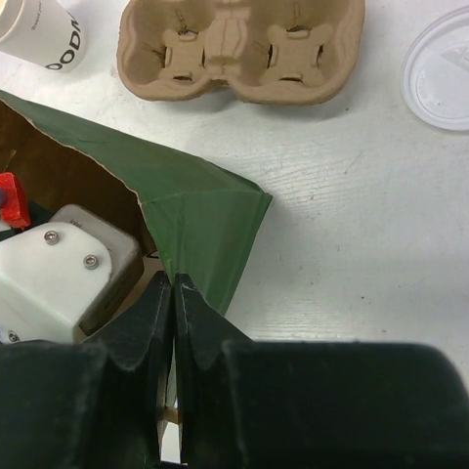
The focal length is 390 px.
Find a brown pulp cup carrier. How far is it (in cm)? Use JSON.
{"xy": [279, 51], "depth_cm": 35.0}
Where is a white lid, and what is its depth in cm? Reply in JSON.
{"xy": [448, 63], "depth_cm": 30.6}
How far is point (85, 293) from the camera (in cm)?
14.2
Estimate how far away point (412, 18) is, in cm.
32.0
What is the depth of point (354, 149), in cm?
34.1
